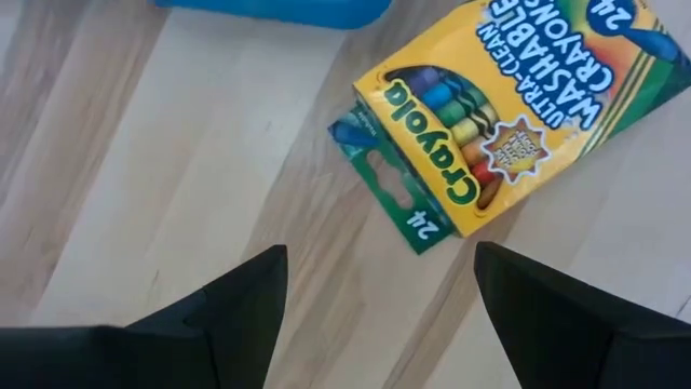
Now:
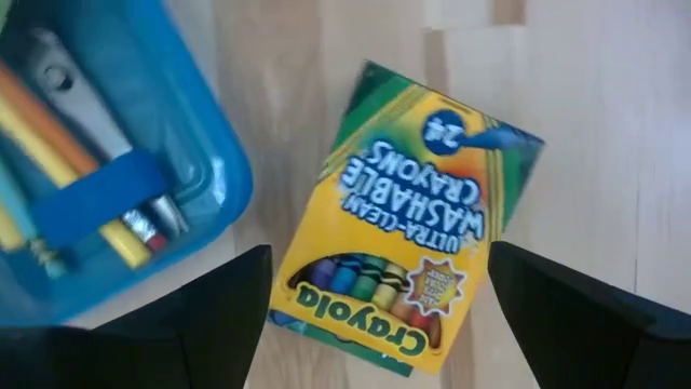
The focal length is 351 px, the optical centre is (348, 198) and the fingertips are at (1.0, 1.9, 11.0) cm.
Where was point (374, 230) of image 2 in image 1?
[492, 66]
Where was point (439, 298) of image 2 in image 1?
[513, 162]
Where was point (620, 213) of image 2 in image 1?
out of view
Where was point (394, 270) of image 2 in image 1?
[487, 112]
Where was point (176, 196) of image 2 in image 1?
out of view
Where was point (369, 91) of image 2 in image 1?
out of view
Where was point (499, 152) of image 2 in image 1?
[653, 59]
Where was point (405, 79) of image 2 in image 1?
out of view
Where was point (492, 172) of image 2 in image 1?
[635, 73]
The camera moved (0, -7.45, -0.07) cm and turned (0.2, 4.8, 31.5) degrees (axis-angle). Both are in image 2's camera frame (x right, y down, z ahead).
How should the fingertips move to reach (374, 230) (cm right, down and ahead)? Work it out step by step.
In image 1: (492, 66)
Lens distortion: small
Corrected for the turn = (492, 66) rotated by (-0.2, -4.8, -31.5) degrees = (373, 23)
Parallax in y = 23 − 230 = -207 px
Pixels from centre = 23 − 198 = -175 px
Depth = (focal length × move down − pixels from centre × move ahead) ÷ parallax = (351 × (-7.45) − (-175) × (-0.07)) ÷ (-207) = (-2614.95 − 12.25) ÷ (-207) = -2627.2 ÷ (-207) = 12.7 cm
Right of the camera = (x − centre x) × depth ÷ focal length = (374 − 348) × 12.7 ÷ 351 = 0.9 cm
Down from the camera = (y − centre y) × depth ÷ focal length = (230 − 198) × 12.7 ÷ 351 = 1.2 cm
Offset = (right, down, depth) − fingertips = (0.9, 1.2, 12.7) − (1.0, 1.9, 11.0) = (-0.1, -0.7, 1.7) cm
If I closed now, would that point be between the fingertips? no
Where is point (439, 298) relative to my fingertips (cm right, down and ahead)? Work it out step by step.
In image 1: (513, 162)
Lens distortion: small
Corrected for the turn = (513, 162) rotated by (-0.2, -4.8, -31.5) degrees = (439, 94)
Parallax in y = 94 − 298 = -204 px
Pixels from centre = 94 − 198 = -104 px
Depth = (focal length × move down − pixels from centre × move ahead) ÷ parallax = (351 × (-7.45) − (-104) × (-0.07)) ÷ (-204) = (-2614.95 − 7.28) ÷ (-204) = -2622.23 ÷ (-204) = 12.9 cm
Right of the camera = (x − centre x) × depth ÷ focal length = (439 − 348) × 12.9 ÷ 351 = 3.3 cm
Down from the camera = (y − centre y) × depth ÷ focal length = (298 − 198) × 12.9 ÷ 351 = 3.7 cm
Offset = (right, down, depth) − fingertips = (3.3, 3.7, 12.9) − (1.0, 1.9, 11.0) = (2.3, 1.8, 1.9) cm
If I closed now, would that point be between the fingertips? no
